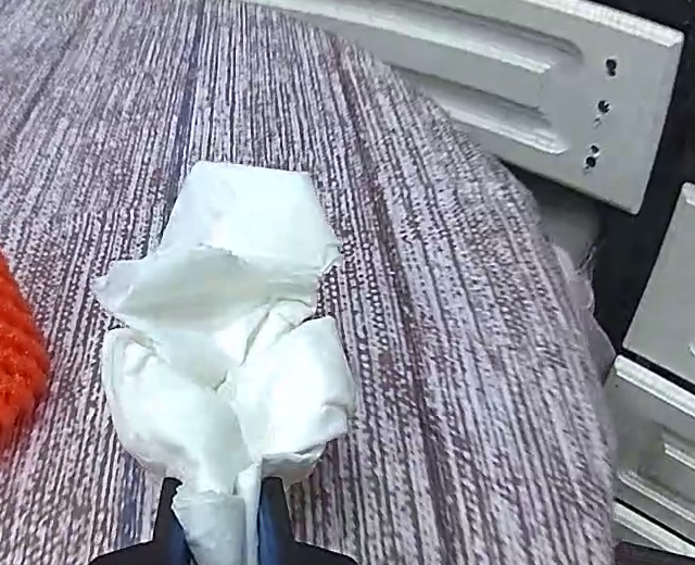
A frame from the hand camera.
> Depth of point (361, 55) from the viewer, in centimetres?
34.0 cm.
> Which has the larger depth value, point (11, 23) or point (65, 279)?
Point (11, 23).
> what depth is point (422, 114) at
(Unit: centimetres)
29.2 cm.
> What depth would a depth sensor at the camera report for point (282, 431), in centimetres?
12.3 cm.
> Which is the far one, point (129, 288) or point (575, 77)?
Point (575, 77).
